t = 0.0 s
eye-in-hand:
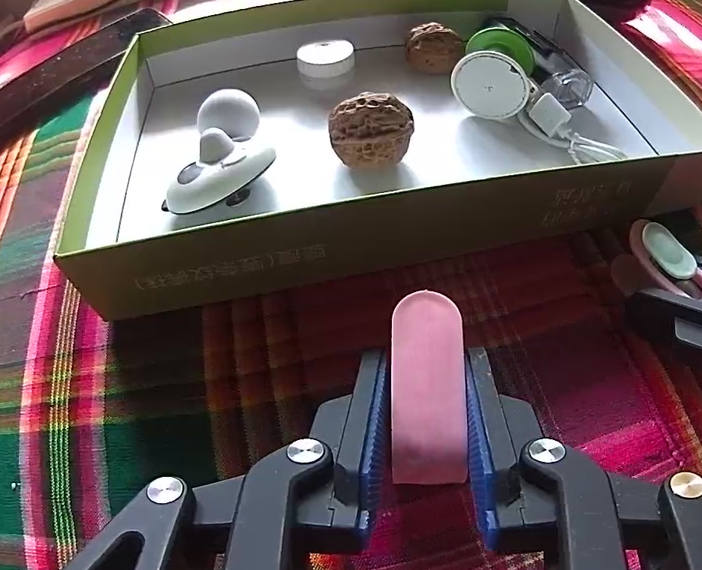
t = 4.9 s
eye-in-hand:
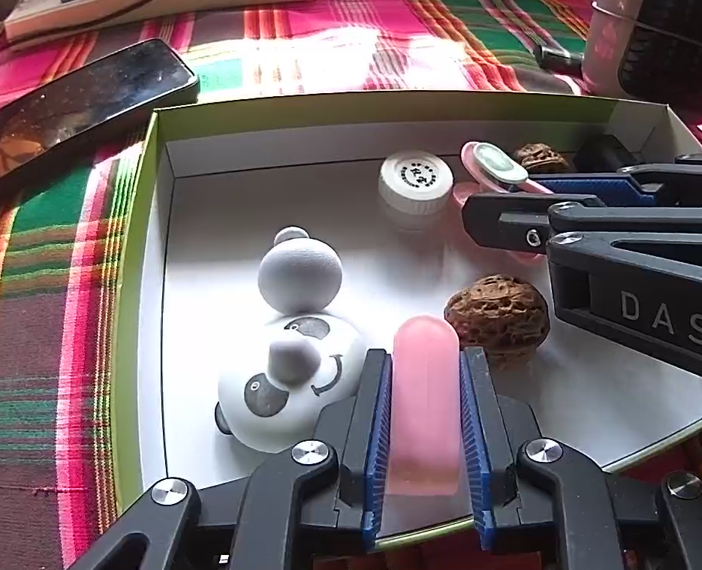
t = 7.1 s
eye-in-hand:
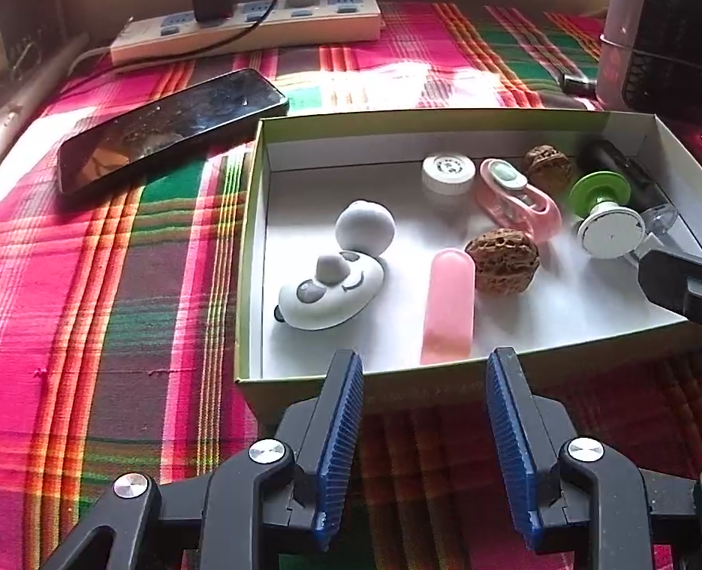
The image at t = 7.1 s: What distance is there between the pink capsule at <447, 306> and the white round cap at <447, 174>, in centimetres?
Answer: 8.2cm
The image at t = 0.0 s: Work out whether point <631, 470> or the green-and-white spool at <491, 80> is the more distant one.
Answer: The green-and-white spool at <491, 80>
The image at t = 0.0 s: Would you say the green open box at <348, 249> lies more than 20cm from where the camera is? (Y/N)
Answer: N
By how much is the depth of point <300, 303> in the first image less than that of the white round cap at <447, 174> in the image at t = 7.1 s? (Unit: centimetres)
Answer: 7.2cm
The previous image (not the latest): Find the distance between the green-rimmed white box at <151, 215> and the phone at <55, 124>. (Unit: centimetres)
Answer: 10.7cm
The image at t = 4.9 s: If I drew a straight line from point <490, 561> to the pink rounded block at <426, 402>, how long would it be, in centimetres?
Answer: 5.4cm
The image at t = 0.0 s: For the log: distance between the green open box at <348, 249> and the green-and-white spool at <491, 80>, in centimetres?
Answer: 10.2cm
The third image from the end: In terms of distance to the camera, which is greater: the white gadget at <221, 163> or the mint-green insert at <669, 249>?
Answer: The white gadget
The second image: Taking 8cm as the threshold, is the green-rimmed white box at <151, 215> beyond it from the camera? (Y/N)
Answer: Y
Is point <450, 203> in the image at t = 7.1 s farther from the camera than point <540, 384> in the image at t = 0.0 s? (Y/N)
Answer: Y
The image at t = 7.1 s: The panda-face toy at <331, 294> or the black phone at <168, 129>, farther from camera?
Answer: The black phone
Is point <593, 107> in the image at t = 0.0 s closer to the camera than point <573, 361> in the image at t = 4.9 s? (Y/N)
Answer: N
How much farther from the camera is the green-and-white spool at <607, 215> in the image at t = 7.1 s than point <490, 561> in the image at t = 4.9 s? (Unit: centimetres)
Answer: 7.7cm
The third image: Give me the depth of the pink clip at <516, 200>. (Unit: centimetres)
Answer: 20.3cm
